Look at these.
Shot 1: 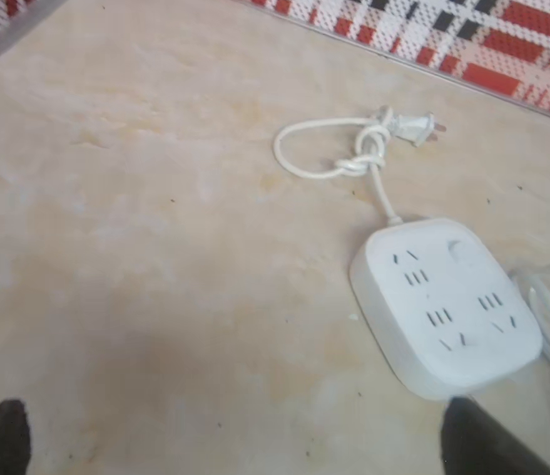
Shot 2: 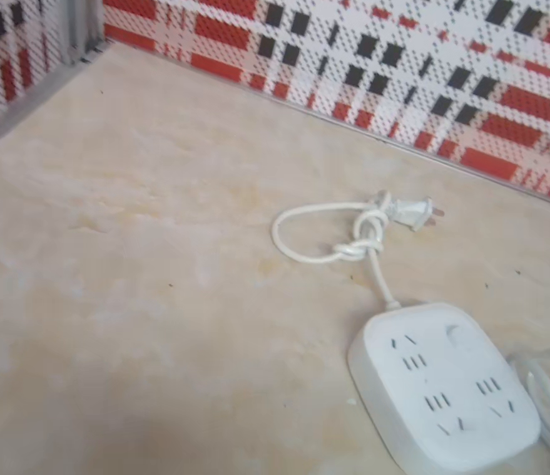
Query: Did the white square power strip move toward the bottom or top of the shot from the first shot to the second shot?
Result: bottom
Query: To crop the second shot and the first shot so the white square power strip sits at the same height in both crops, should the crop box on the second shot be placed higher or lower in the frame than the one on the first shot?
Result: lower
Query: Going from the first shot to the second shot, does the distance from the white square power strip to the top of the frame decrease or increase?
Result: increase
